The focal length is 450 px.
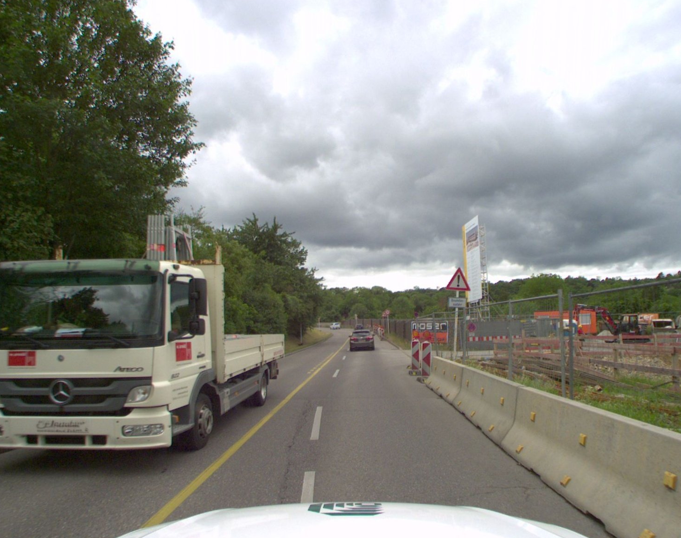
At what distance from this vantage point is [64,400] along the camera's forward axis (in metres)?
5.22

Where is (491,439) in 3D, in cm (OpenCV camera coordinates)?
(212, 238, 611)

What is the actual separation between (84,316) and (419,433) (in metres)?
5.31

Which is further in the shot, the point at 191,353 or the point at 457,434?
the point at 457,434

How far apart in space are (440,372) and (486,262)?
20.5 m

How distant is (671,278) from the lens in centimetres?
374

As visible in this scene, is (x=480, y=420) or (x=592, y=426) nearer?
(x=592, y=426)

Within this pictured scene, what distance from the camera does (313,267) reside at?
53.8 m

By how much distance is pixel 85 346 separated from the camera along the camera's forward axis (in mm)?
5375

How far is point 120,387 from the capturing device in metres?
5.21

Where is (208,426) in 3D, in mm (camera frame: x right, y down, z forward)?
(-1902, 2231, 6206)

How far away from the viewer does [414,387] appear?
39.3 ft

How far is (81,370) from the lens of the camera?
4941 mm

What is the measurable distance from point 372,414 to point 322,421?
1096mm

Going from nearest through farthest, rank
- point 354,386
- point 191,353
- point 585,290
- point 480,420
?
point 585,290 → point 191,353 → point 480,420 → point 354,386

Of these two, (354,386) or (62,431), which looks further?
(354,386)

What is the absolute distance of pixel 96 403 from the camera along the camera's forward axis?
192 inches

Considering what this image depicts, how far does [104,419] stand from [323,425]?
3440mm

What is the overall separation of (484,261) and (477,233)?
6.34 ft

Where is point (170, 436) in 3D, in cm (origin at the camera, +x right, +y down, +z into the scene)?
(-205, 197, 516)

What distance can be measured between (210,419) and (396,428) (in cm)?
291

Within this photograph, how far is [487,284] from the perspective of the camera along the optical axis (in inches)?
1180

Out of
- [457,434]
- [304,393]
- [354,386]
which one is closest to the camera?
[457,434]
